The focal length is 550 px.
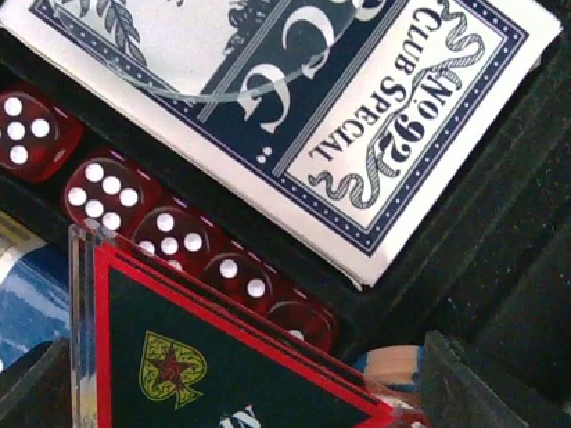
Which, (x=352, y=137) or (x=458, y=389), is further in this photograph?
(x=352, y=137)

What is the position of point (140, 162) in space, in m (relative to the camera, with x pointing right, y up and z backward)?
(-0.029, 0.010, -0.108)

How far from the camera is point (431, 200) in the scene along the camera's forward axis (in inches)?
4.23

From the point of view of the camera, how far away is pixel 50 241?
0.359 feet

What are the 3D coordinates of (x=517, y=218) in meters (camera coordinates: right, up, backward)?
(0.054, -0.001, -0.131)

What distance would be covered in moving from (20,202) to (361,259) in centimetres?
7.0

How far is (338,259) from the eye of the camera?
10.6cm

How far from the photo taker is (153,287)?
3.68 inches

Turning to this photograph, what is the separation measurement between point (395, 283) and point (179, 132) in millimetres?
52

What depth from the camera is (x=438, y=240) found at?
0.368 feet

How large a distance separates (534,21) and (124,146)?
0.084 m

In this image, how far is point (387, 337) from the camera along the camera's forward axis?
12.6cm

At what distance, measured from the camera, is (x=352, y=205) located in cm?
10.5

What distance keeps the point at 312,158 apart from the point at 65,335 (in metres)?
0.057

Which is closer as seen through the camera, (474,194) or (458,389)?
(458,389)

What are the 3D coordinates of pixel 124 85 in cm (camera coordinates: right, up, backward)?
(-3.0, 2.4, -9.8)

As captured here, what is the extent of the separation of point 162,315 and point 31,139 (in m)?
0.045

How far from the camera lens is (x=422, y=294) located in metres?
0.129

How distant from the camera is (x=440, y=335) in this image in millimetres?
91

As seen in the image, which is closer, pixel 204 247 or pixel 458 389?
pixel 458 389

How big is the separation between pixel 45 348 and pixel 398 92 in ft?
0.251
